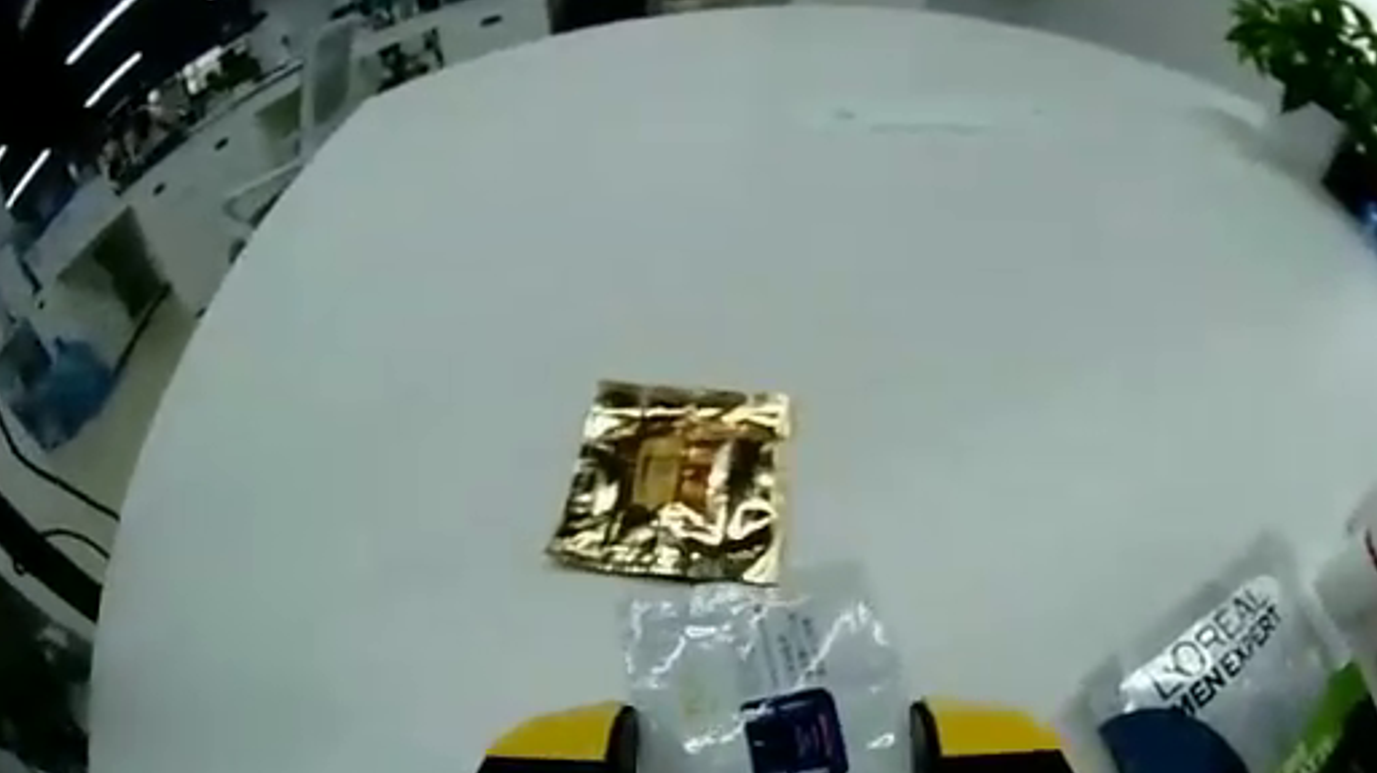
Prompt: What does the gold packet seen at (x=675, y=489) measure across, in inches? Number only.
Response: 2.4

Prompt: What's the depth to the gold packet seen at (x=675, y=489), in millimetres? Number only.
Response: 160

